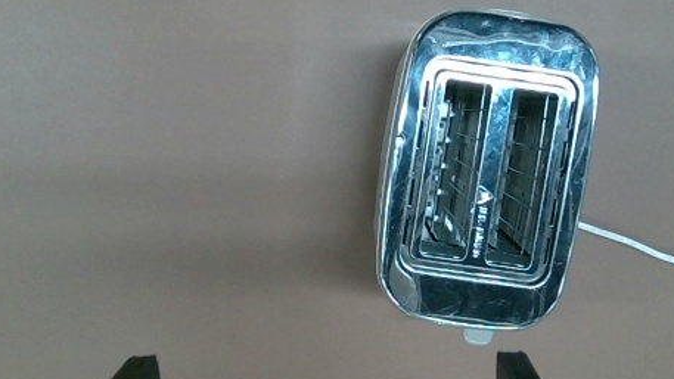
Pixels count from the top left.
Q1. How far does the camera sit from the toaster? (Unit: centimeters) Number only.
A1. 44.1

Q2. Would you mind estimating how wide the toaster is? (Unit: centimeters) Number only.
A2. 15.8

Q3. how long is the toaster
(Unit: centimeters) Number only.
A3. 24.6

